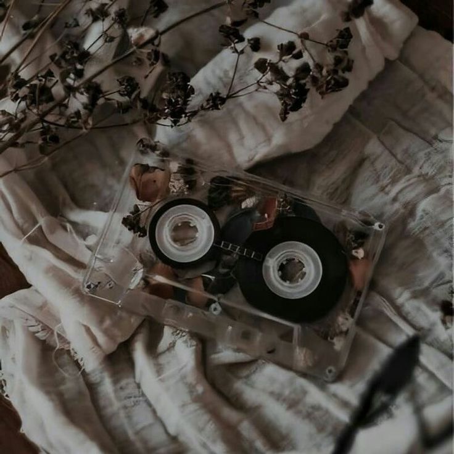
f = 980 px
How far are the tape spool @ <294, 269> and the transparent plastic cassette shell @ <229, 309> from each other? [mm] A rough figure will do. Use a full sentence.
The Euclidean distance from the tape spool @ <294, 269> to the transparent plastic cassette shell @ <229, 309> measures 29 millimeters.
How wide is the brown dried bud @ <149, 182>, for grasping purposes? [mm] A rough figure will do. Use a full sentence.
The brown dried bud @ <149, 182> measures 16 millimeters across.
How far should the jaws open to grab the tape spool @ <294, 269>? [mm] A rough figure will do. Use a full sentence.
From the image, the width of the tape spool @ <294, 269> is estimated at 42 millimeters.
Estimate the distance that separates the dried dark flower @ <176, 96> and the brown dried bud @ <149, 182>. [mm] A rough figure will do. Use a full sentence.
Measured point to point, the dried dark flower @ <176, 96> and the brown dried bud @ <149, 182> are 38 millimeters apart.
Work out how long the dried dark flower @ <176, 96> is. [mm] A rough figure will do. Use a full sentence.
The longest visible dimension of the dried dark flower @ <176, 96> is 19 millimeters.
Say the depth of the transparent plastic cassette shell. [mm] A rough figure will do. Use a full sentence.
The picture puts the transparent plastic cassette shell at a depth of 367 millimeters.
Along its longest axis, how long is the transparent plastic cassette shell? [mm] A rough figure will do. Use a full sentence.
The longest visible dimension of the transparent plastic cassette shell is 101 millimeters.
